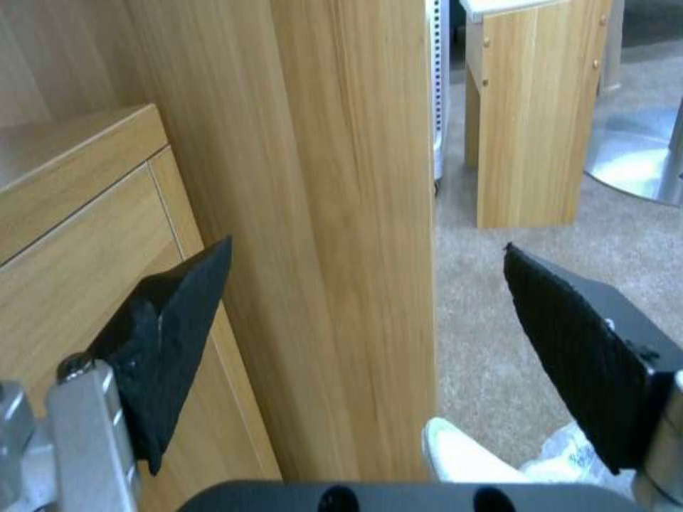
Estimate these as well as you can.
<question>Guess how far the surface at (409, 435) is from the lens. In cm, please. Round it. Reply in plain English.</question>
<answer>Its depth is about 33 cm.</answer>
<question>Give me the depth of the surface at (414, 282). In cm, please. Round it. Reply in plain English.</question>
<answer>Its depth is about 26 cm.</answer>
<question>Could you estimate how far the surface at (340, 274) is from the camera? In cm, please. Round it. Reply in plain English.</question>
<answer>Looks like 27 cm.</answer>
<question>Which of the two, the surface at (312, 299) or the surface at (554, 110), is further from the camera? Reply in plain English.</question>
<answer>Probably the surface at (554, 110).</answer>
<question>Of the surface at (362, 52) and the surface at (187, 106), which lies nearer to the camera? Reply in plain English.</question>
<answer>the surface at (362, 52)</answer>
